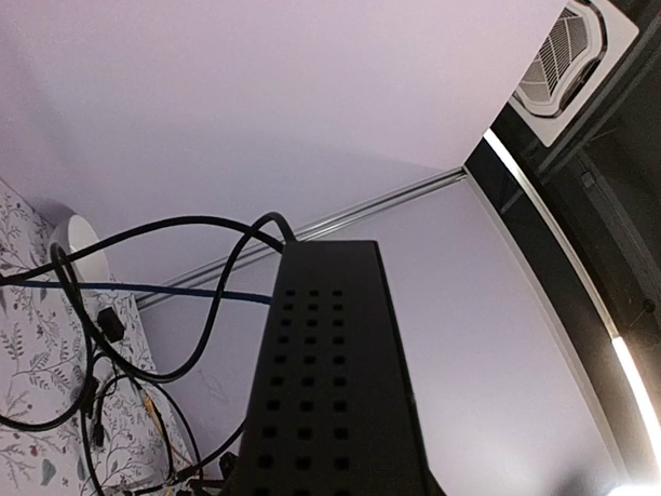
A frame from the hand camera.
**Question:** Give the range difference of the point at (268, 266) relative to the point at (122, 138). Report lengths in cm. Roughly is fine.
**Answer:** 47 centimetres

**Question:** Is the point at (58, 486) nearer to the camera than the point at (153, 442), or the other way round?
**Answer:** the point at (58, 486)

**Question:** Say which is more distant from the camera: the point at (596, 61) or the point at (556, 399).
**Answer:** the point at (596, 61)

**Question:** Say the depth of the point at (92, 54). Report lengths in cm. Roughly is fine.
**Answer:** 29 centimetres

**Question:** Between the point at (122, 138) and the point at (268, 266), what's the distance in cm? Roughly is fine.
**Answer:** 52 centimetres

